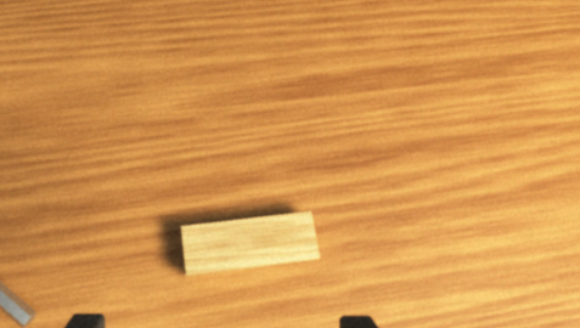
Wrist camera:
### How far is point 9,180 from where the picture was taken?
around 245 mm

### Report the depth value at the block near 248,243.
around 245 mm

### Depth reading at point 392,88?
around 295 mm

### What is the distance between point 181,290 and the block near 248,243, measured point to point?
around 40 mm

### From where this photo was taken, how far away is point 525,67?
around 313 mm

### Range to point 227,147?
around 269 mm

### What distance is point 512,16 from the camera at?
around 321 mm

